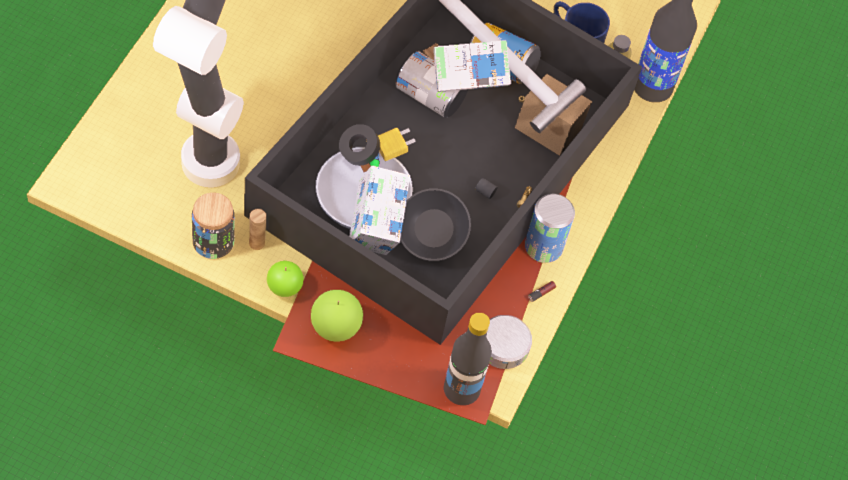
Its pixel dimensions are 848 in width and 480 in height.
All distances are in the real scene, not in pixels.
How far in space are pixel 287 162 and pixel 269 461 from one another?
30.41 inches

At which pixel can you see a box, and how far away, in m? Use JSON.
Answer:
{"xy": [379, 209], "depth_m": 2.845}

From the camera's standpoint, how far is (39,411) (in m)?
3.487

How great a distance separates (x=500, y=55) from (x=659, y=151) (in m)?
1.056

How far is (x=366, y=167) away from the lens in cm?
298.6

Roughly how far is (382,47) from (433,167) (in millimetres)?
226

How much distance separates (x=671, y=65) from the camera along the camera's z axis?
10.078 ft

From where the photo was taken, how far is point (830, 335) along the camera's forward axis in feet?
12.301

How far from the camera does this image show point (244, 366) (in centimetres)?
358.0

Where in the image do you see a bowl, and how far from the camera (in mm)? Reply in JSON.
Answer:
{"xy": [435, 224], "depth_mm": 2956}

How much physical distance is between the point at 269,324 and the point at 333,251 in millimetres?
805

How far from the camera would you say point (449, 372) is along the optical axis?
2770 millimetres

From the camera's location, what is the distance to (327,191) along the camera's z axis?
2.983 meters

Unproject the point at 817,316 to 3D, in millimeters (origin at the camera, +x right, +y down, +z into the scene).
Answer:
(838, 163, 3770)

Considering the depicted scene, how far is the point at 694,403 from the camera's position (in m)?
3.637

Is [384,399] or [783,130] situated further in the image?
[783,130]

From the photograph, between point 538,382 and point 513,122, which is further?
point 538,382

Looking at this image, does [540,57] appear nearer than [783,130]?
Yes

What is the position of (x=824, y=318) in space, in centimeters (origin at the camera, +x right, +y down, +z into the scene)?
(85.2, 16.7, 376.9)
